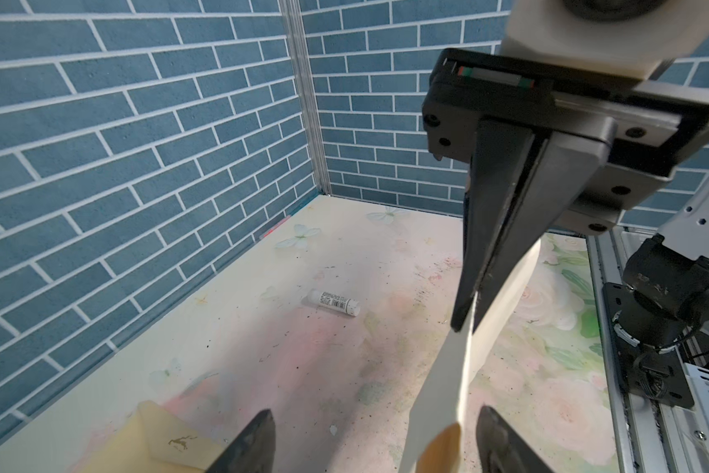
**Which direction, right or left, gets the small white glue stick @ (334,301) over to the yellow-tan envelope @ (127,452)?
[A] left
[B] right**
[A]

**The yellow-tan envelope @ (127,452) doesn't move. Which direction in the frame, up or down, does the small white glue stick @ (334,301) have to travel to reach it?
[A] down
[B] up**
[A]

**If the yellow-tan envelope @ (127,452) is the reference, is the letter @ (452,374) closer to the camera or farther away?
[A] closer
[B] farther**
[A]

**Seen from the camera, does the small white glue stick @ (334,301) appear closer or farther than the letter @ (452,374)?
[A] closer
[B] farther**
[B]

**Judging by the photo, is the letter @ (452,374) more to the left or more to the right than the yellow-tan envelope @ (127,452)?
[A] right
[B] left**
[A]

